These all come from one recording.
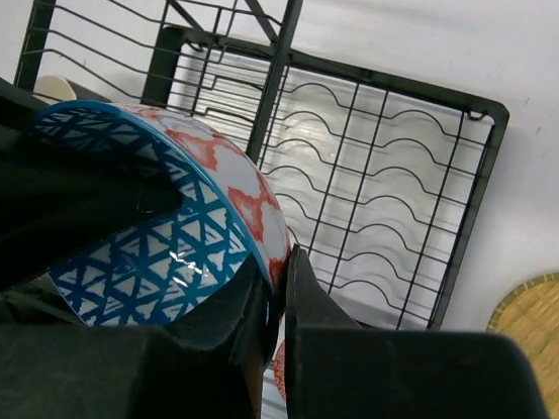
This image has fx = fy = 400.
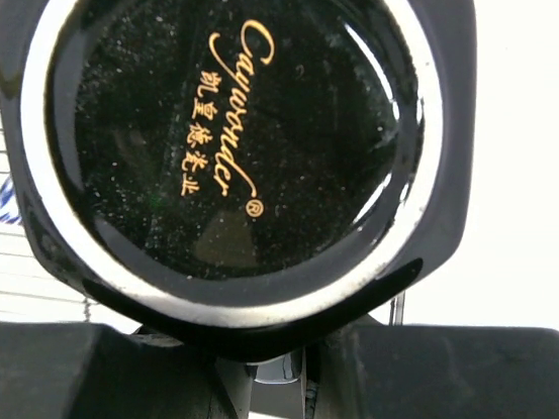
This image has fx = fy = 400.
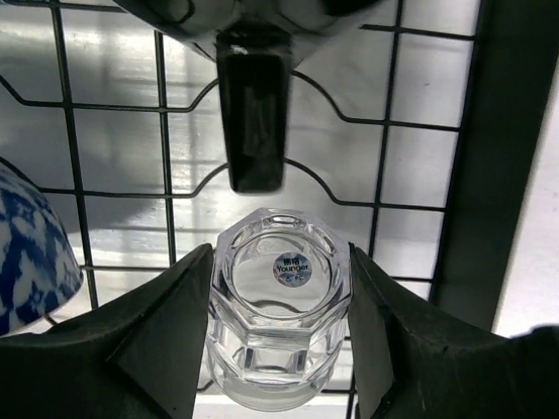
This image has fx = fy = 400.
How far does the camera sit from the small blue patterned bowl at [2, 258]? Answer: 11.7 centimeters
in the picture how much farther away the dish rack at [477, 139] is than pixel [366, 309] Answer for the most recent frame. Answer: 5.7 centimeters
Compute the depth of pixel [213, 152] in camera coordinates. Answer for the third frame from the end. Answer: 12.1 centimeters
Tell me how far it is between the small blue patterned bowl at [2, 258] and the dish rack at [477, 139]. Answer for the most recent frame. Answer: 17.4 centimeters
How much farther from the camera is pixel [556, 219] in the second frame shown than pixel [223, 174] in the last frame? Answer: 8.4 centimeters
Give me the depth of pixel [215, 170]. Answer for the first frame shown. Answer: 11.4 centimeters
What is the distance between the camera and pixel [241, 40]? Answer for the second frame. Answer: 6.8 centimeters
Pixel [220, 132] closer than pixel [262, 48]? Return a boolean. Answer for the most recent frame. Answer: false
